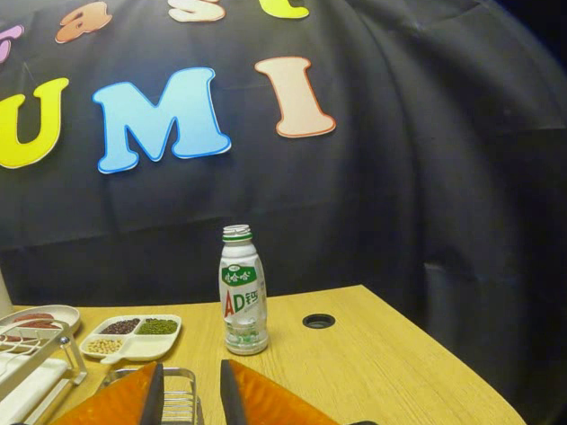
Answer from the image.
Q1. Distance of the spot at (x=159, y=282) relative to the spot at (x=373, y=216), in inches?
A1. about 23.1 inches

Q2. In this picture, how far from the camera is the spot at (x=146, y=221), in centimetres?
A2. about 65.6 centimetres

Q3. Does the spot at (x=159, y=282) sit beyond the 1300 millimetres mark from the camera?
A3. no

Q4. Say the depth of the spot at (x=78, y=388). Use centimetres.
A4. about 22.9 centimetres

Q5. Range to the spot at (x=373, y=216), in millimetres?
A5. about 767 millimetres

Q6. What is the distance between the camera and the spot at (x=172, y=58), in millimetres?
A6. about 678 millimetres

